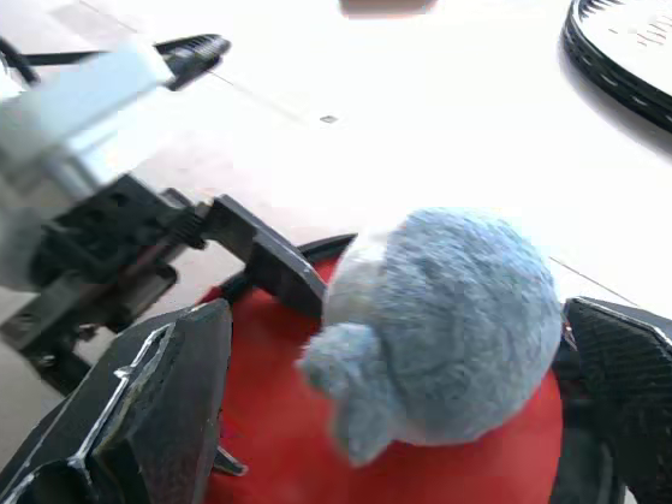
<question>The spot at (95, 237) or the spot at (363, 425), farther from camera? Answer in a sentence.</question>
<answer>When the spot at (95, 237) and the spot at (363, 425) are compared by camera distance, the farther is the spot at (95, 237).</answer>
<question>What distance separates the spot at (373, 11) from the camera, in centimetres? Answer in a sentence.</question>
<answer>The distance from the camera to the spot at (373, 11) is 40.0 cm.</answer>
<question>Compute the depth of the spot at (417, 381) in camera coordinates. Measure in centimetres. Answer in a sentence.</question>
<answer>From where the picture was taken, the spot at (417, 381) is about 11.4 cm away.</answer>
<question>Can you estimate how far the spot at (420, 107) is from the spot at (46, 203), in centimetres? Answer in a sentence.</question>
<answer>The spot at (46, 203) and the spot at (420, 107) are 24.0 cm apart.</answer>
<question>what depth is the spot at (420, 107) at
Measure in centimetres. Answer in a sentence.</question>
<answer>From where the picture was taken, the spot at (420, 107) is about 30.9 cm away.</answer>
